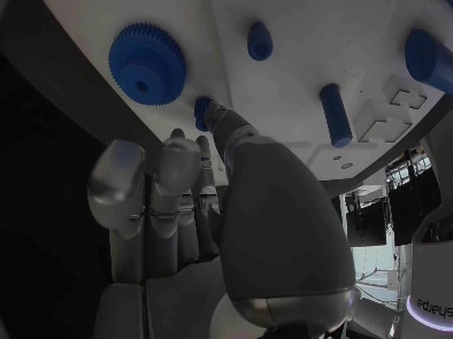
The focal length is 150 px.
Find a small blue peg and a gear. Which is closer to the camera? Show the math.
Small blue peg: pixel (201, 108), depth: about 13.2 cm
Gear: pixel (146, 63), depth: about 8.4 cm
Compare the depths: 8.4 < 13.2
Closer to the camera: gear
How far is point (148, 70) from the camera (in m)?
0.086
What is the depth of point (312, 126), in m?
0.164
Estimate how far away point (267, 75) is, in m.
0.098
